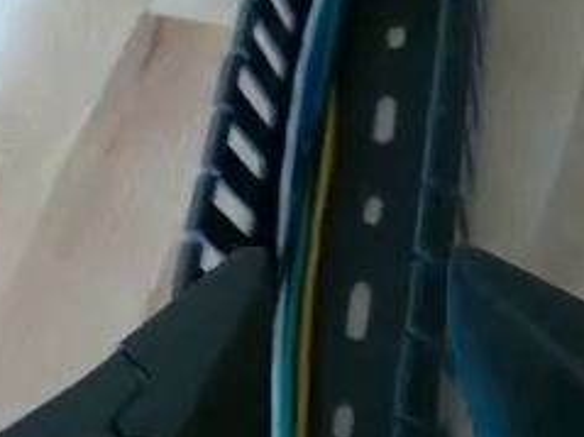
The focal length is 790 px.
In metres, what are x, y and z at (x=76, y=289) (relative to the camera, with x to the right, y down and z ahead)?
(-0.060, 0.019, 0.221)

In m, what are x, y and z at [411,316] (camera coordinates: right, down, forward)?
(0.027, 0.021, 0.180)

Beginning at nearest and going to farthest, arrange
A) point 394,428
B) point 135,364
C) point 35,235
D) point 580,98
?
point 135,364 → point 394,428 → point 580,98 → point 35,235

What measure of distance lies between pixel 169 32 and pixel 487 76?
9.8cm

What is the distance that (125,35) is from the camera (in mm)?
248

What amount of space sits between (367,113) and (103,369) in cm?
13.8

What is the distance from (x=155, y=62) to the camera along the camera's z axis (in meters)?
0.241

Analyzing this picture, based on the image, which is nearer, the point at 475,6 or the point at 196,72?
the point at 475,6

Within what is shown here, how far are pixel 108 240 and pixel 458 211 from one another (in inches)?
3.82

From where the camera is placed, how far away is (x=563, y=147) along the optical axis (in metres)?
0.198

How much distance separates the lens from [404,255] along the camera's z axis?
0.605 feet

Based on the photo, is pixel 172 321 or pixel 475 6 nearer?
pixel 172 321

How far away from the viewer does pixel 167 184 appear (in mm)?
225

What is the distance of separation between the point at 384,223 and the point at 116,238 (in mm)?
80

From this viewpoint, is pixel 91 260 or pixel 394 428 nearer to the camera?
pixel 394 428

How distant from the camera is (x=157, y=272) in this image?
216 mm

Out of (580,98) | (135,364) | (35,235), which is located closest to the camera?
(135,364)

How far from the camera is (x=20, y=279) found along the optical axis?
8.94 inches

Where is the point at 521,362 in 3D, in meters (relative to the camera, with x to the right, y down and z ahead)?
(0.023, 0.014, 0.081)

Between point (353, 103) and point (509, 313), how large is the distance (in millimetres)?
123

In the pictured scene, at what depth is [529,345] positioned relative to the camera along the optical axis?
0.078 m

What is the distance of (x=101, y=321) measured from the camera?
21.6cm

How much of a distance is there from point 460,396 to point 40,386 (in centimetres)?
10.9
